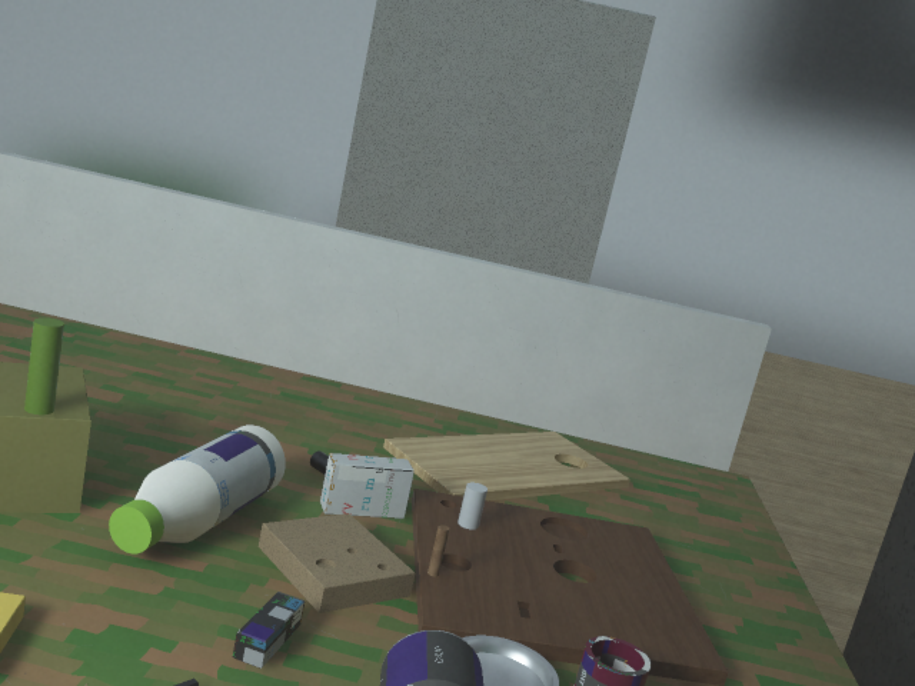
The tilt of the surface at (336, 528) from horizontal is 0°.
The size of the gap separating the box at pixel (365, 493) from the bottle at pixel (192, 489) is 31mm.
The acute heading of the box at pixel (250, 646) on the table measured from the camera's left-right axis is 74°.
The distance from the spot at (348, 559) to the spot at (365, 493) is 102mm.
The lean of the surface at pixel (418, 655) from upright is 63°.
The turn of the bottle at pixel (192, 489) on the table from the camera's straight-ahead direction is 16°.
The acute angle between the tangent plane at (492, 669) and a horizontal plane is 0°.
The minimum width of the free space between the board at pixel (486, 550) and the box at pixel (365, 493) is 7mm.
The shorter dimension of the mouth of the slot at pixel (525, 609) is 9mm.
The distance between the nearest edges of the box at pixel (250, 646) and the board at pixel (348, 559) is 19mm.
